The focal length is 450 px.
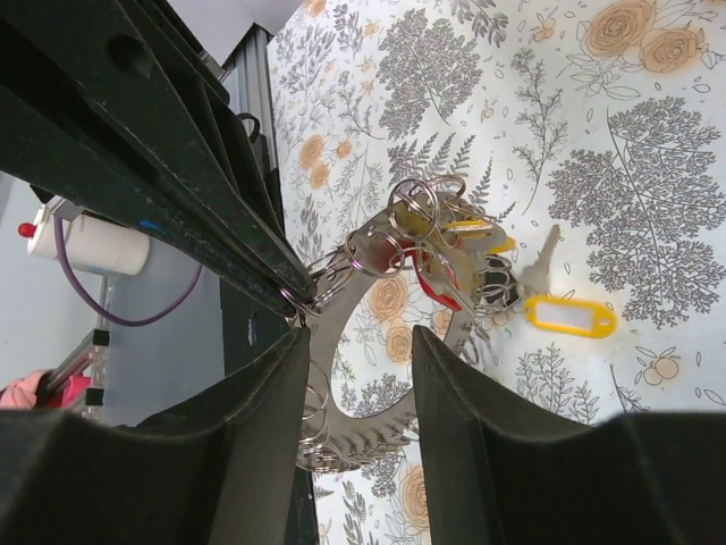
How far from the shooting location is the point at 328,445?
0.585 ft

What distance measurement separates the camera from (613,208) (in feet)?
0.839

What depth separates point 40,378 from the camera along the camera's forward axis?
918mm

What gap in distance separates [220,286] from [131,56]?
1.548 ft

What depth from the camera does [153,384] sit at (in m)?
0.623

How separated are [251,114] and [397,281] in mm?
383

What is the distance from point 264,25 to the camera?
681 mm

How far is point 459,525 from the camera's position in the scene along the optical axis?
7.3 cm

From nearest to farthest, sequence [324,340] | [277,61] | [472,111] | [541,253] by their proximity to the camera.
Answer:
[324,340] < [541,253] < [472,111] < [277,61]

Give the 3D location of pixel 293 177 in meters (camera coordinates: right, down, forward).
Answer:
(-0.079, -0.112, 0.501)

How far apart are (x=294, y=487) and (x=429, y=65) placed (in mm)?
386

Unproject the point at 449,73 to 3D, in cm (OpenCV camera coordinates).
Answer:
(7.3, -17.2, 37.4)

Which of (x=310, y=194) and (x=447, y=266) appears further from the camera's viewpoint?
(x=310, y=194)

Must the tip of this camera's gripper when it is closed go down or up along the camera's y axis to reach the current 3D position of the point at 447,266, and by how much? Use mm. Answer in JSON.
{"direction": "up", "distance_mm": 23}

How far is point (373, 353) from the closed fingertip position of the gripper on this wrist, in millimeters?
209

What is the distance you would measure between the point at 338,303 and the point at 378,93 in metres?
0.338

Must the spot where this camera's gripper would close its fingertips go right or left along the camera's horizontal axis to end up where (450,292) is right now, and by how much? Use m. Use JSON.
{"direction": "right", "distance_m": 0.036}

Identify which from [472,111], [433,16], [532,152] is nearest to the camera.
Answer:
[532,152]

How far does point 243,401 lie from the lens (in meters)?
0.083

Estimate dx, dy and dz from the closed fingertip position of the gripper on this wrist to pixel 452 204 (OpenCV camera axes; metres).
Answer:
(0.034, -0.046, 0.017)

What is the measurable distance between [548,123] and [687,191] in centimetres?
10.0

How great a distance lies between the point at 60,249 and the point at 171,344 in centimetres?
22.2

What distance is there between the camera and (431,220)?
16.2 cm

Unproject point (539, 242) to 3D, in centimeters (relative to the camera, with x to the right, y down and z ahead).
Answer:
(11.1, -2.2, 28.1)

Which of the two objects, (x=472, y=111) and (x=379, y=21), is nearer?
(x=472, y=111)

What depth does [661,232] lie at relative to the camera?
0.771 feet

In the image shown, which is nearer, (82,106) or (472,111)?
(82,106)
